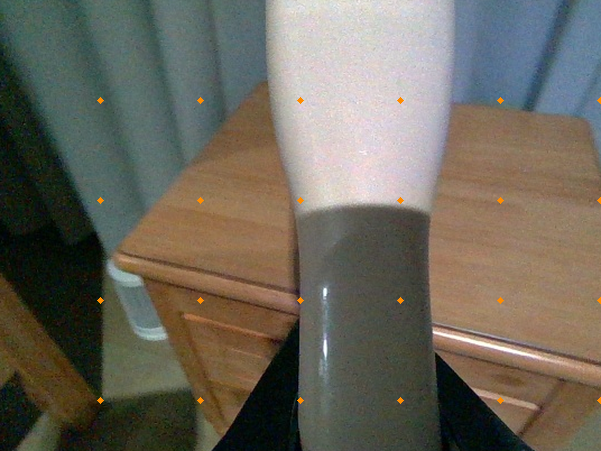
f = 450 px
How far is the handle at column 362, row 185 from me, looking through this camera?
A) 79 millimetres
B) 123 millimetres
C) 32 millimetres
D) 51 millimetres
A) 79 millimetres
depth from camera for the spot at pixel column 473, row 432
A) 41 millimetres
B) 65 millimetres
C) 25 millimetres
B) 65 millimetres
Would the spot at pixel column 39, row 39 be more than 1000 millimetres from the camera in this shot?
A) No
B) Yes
A) No
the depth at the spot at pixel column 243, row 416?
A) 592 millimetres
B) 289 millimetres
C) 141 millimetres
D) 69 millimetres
D) 69 millimetres
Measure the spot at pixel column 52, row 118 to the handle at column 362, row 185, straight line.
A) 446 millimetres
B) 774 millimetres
B) 774 millimetres
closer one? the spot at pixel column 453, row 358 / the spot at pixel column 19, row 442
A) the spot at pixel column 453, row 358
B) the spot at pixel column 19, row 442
A) the spot at pixel column 453, row 358
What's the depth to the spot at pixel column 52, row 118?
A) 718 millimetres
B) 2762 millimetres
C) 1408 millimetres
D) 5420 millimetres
A) 718 millimetres
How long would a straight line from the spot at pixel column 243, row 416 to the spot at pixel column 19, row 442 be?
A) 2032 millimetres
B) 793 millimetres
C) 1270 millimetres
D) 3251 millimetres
B) 793 millimetres
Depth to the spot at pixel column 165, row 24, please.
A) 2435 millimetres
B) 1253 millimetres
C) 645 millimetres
C) 645 millimetres
